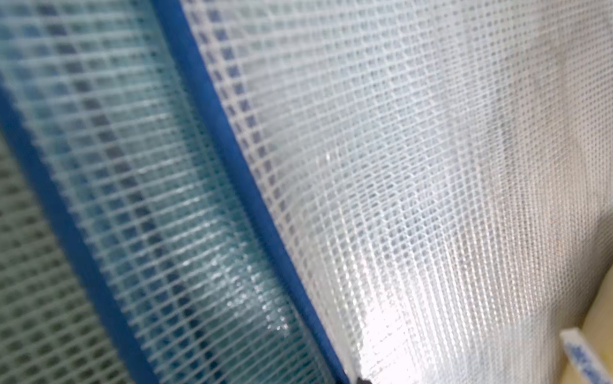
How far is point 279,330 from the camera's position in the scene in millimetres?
84

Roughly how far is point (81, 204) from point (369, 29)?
0.234ft

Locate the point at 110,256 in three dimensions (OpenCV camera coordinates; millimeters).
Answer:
(-38, 12, 69)

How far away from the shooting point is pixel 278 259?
81 mm

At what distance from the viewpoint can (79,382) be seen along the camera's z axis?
0.07 metres

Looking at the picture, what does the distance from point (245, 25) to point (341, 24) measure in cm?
2.3

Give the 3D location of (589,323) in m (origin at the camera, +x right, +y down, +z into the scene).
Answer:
(0.146, 0.063, 0.138)

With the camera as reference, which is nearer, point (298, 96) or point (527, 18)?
point (298, 96)

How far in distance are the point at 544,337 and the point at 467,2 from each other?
141 millimetres

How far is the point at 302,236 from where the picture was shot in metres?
0.08

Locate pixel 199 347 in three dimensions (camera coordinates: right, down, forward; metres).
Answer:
(-0.025, 0.035, 0.078)

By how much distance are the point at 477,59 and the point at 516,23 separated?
2.3 cm

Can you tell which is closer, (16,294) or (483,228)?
(16,294)

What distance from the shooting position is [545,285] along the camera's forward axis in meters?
0.13

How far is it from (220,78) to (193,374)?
0.209ft

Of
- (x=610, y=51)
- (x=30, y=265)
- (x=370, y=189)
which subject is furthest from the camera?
(x=610, y=51)

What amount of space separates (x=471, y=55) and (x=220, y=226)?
3.41 inches

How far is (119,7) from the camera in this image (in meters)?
0.06

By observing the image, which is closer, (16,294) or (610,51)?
(16,294)

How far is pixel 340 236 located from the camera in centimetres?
8.6

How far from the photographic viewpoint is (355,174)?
84 millimetres

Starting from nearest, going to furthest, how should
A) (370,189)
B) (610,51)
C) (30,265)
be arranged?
(30,265) → (370,189) → (610,51)

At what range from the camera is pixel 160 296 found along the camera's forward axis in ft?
0.24
